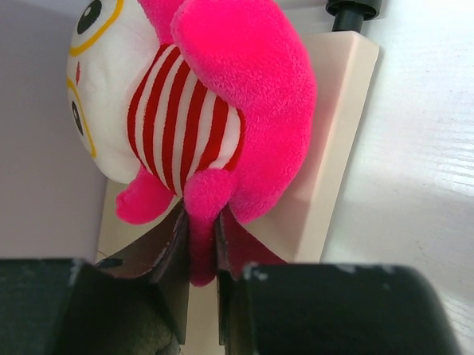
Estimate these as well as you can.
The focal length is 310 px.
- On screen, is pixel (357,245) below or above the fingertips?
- Below.
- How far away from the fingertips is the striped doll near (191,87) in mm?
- Roughly 54mm.
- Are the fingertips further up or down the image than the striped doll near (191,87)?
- Down.
